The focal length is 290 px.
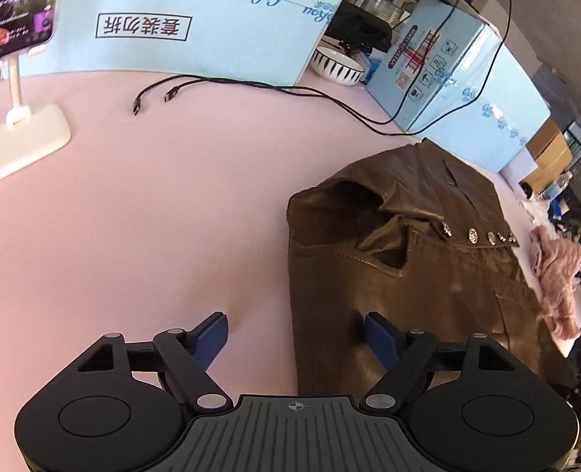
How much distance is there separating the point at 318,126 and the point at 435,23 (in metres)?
0.34

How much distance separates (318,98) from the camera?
42.9 centimetres

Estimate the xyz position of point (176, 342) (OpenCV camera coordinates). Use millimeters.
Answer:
(-39, 36, 87)

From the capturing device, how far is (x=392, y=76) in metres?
0.50

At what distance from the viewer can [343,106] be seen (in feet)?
1.43

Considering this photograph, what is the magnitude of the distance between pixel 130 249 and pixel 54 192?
0.291 feet

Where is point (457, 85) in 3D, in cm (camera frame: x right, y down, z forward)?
(29.7, -27.5, 40.1)

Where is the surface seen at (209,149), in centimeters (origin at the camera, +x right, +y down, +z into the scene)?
(-7.7, -8.1, 25.5)

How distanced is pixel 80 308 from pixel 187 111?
0.23m

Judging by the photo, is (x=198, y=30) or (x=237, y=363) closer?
(x=237, y=363)

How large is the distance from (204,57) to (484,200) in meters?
0.50

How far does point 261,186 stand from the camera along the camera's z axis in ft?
0.82

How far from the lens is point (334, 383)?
14.9cm

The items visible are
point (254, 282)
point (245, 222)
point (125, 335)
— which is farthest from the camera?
point (245, 222)

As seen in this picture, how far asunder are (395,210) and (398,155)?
0.395ft

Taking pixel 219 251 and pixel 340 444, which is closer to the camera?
pixel 340 444

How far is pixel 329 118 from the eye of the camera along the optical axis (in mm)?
396

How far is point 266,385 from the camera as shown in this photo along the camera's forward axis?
5.96 inches

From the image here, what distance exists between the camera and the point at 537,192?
0.91m

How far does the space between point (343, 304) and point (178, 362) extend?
0.402 ft

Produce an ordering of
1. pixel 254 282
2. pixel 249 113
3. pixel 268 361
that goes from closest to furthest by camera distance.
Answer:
pixel 268 361 < pixel 254 282 < pixel 249 113

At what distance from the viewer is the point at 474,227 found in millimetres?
345
